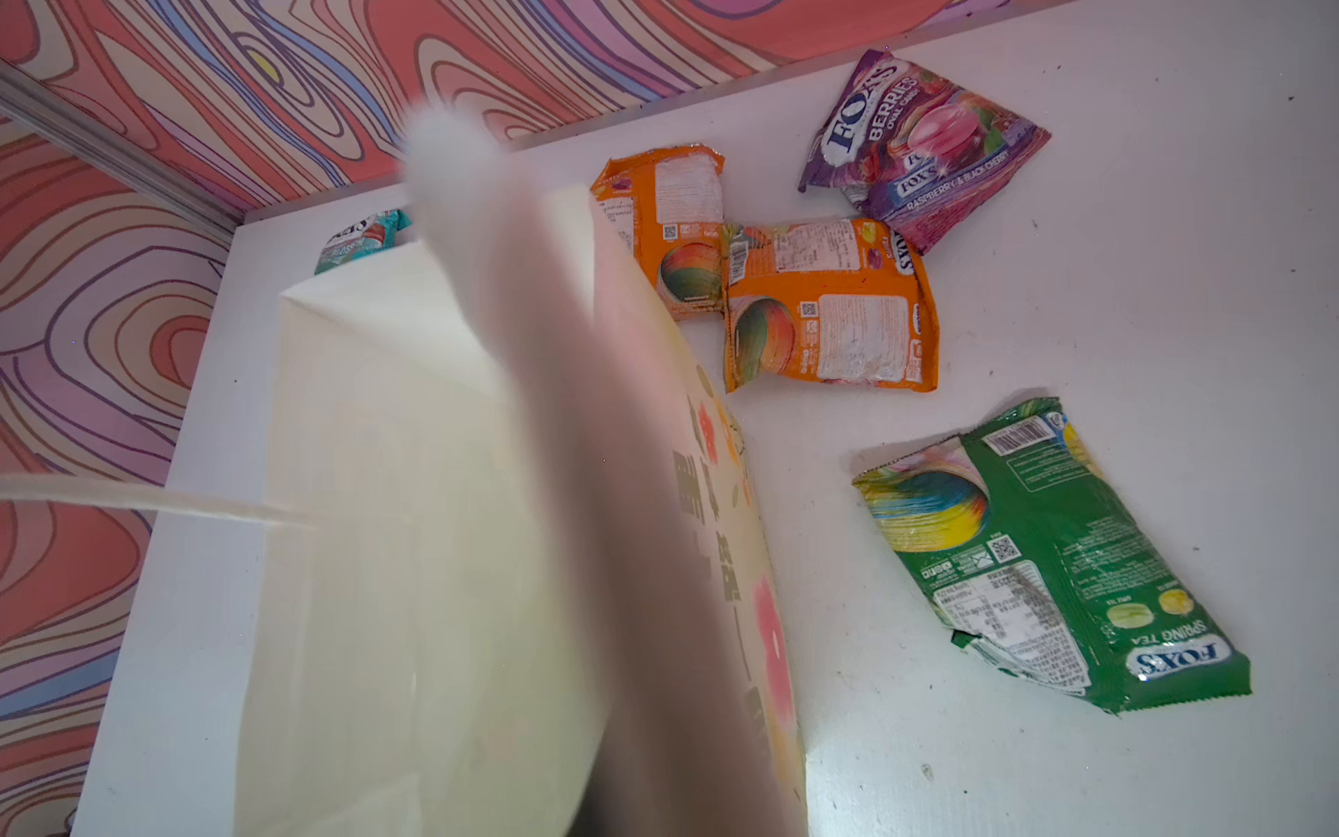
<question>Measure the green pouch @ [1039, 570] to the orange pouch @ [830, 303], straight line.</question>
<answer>Around 19.3 centimeters.</answer>
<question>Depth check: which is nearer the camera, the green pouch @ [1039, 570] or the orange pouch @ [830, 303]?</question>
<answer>The green pouch.</answer>
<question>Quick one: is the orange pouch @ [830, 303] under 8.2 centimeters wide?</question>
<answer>No.</answer>
